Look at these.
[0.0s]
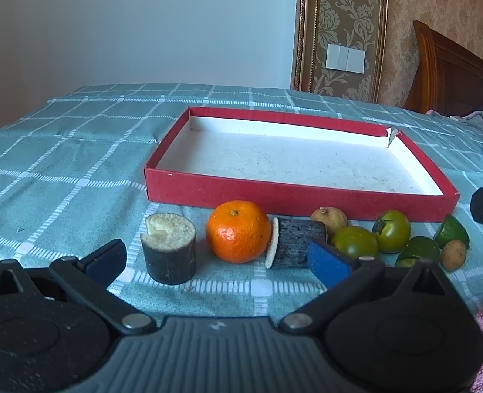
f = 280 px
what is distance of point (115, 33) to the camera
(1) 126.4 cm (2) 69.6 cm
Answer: (2) 69.6 cm
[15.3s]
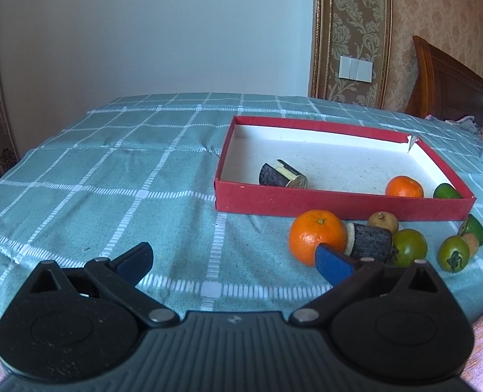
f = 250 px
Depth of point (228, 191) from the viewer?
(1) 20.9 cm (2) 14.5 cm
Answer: (1) 20.9 cm
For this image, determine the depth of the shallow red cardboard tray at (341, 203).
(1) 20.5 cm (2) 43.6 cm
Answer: (1) 20.5 cm
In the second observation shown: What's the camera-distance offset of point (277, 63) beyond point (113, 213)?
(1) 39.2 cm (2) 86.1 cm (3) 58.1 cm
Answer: (3) 58.1 cm
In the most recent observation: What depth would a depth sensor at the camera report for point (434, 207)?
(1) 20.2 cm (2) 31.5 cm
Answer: (1) 20.2 cm
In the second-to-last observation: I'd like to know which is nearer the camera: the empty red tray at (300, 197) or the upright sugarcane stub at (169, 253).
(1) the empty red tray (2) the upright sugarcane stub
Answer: (2) the upright sugarcane stub
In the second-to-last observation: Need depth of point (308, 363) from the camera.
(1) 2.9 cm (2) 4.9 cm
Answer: (2) 4.9 cm
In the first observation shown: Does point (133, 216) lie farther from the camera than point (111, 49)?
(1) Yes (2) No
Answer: (2) No
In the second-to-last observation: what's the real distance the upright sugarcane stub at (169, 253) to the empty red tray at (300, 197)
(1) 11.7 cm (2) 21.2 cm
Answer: (1) 11.7 cm
